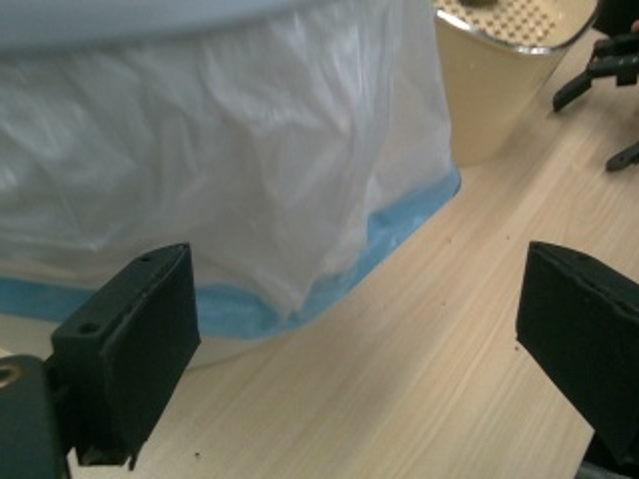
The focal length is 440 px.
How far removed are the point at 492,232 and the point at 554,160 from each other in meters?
0.116

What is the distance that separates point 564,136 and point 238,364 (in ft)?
1.236

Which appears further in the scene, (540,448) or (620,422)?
(540,448)

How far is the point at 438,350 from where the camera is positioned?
30.5 cm

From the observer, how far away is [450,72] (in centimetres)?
31.3

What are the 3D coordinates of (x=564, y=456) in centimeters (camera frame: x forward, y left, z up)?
(27.8, -15.7, -13.9)

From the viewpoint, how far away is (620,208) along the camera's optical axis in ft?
1.273

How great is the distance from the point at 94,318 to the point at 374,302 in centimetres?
26.4

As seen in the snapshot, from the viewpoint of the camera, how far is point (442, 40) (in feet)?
0.978

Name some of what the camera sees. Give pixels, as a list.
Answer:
- bag (192, 150)

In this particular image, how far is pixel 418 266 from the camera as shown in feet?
1.105

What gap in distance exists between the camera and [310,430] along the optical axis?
0.887 feet

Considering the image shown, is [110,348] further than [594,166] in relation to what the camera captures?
No

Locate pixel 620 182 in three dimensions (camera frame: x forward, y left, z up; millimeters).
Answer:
(405, -281, 53)

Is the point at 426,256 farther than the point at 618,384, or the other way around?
the point at 426,256

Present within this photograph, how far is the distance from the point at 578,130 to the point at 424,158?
13.79 inches

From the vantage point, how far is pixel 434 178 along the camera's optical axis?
0.182 meters

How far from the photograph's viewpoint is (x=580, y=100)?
46.0cm
